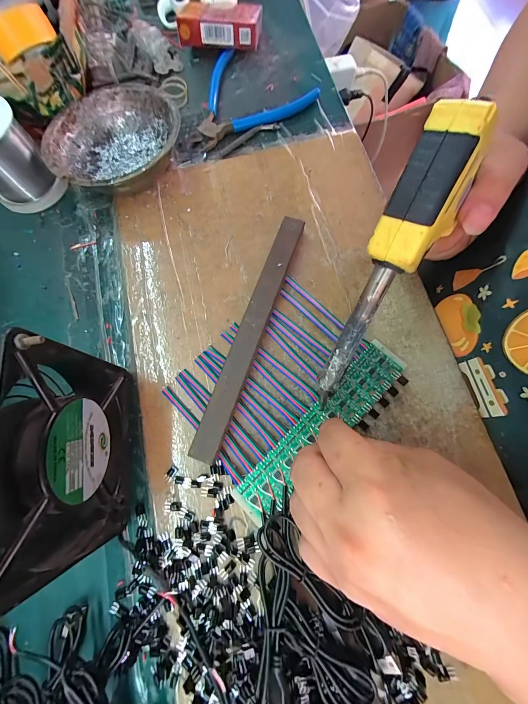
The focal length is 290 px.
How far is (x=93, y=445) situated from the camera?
0.603ft

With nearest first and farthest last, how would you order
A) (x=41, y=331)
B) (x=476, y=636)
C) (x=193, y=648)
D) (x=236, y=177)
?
(x=476, y=636), (x=193, y=648), (x=41, y=331), (x=236, y=177)

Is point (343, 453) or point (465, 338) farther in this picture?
point (465, 338)

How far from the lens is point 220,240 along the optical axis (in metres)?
0.274

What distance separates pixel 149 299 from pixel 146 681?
27.3cm

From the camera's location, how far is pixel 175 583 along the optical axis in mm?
203

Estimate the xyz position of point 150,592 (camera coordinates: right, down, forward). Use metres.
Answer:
(-0.079, 0.168, 0.206)

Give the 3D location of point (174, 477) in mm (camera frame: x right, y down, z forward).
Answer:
(-68, 94, 221)

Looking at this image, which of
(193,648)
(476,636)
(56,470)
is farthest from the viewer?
(193,648)

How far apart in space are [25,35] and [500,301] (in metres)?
0.455

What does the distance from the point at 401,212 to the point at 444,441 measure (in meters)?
0.172

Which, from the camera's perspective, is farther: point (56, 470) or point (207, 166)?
point (207, 166)

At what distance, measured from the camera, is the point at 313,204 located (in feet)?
0.923

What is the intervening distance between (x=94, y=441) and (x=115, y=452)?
47 mm

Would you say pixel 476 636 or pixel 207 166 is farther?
pixel 207 166

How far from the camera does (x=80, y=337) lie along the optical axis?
0.253m

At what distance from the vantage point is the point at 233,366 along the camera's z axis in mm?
226

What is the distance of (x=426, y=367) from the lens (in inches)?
9.46

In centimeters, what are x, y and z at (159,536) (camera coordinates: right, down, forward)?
(-7.7, 13.4, 21.3)

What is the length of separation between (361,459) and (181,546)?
0.499 feet

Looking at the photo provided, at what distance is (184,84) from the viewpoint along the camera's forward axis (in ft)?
1.065

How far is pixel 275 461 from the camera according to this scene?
0.717 ft

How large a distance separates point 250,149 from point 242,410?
0.273m
